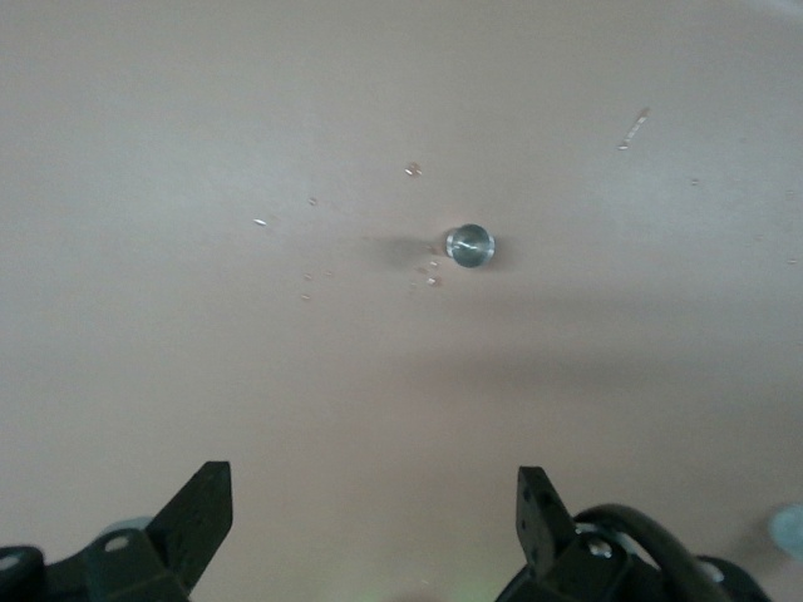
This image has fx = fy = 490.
how wide would u say the measuring cup is
(in centimeters)
Answer: About 6.6 centimetres.
Please report the distance between the lens and the measuring cup. (in centimeters)
Answer: Around 63.6 centimetres.
